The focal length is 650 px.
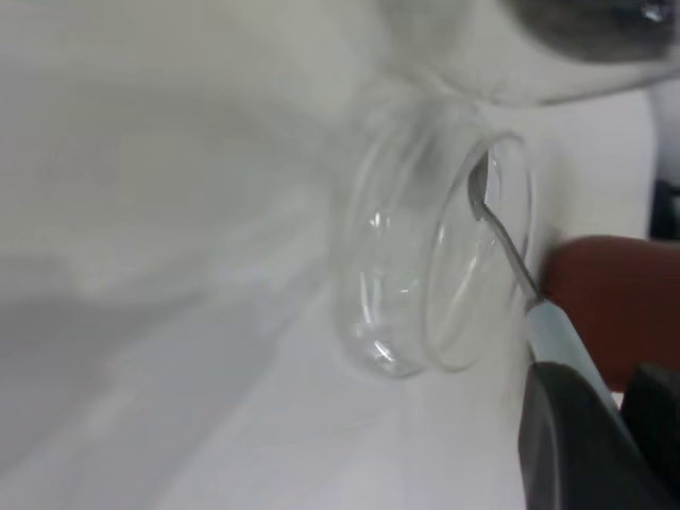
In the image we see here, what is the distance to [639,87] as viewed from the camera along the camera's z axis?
0.640m

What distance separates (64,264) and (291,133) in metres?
0.069

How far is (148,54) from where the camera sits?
0.121 m

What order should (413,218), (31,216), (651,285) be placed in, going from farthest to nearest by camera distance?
1. (651,285)
2. (413,218)
3. (31,216)

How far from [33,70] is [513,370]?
11.82 inches

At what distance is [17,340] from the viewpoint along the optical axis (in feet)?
0.345

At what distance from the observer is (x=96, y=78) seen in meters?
0.112

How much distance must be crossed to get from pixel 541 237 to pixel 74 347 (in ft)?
0.995

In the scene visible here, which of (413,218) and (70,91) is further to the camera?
(413,218)

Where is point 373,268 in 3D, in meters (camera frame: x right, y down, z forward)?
(0.008, 0.002, 0.205)

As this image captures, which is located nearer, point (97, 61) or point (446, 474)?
point (97, 61)

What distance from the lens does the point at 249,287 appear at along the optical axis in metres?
0.153

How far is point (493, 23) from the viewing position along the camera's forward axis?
276mm

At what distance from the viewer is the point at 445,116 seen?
9.46 inches

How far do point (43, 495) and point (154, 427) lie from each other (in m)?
0.025

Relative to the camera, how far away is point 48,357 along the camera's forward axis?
110 mm

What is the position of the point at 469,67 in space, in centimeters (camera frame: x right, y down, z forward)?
(4.8, -7.7, 25.6)

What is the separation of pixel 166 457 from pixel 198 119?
0.071 meters

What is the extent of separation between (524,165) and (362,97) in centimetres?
16.5

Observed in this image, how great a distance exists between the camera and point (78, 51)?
10.9 centimetres

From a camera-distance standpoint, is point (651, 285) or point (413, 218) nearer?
point (413, 218)

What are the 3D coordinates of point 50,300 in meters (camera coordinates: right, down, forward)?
(-0.050, 0.006, 0.110)

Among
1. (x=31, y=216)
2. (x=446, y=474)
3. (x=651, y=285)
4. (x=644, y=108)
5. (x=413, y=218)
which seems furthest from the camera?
(x=644, y=108)
